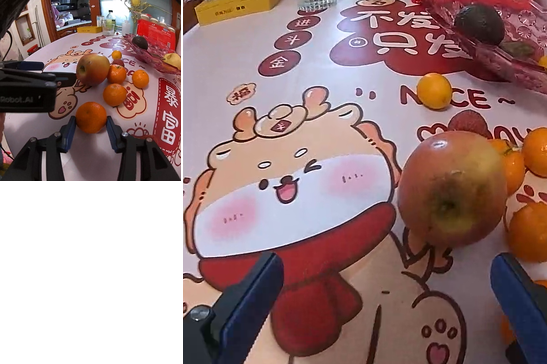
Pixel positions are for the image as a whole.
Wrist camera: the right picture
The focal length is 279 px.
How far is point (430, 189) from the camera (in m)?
0.138
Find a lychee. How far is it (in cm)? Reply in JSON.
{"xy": [470, 124], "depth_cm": 20.9}
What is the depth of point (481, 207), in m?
0.133
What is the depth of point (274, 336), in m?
0.138
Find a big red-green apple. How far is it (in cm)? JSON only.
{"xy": [451, 190], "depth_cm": 13.4}
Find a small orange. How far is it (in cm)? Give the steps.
Pixel: (434, 91)
Endpoints: (416, 90), (452, 93)
Size in the image = √((452 − 416)² + (93 − 90)²) = 36 px
True size ≈ 3.2 cm
Depth = focal length × true size ÷ size in the image = 279 × 3.2 ÷ 36 = 24.8 cm
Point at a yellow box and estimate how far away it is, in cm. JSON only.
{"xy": [238, 5], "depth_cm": 42.5}
